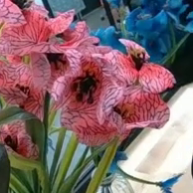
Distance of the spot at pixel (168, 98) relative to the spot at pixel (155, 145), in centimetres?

About 18.3 cm.

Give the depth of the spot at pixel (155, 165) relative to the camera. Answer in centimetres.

About 57.9 cm.

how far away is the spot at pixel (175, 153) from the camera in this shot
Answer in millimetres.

About 591 mm.

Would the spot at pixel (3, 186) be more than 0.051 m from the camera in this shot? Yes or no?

Yes.

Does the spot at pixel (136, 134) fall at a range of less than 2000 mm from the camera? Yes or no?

Yes.

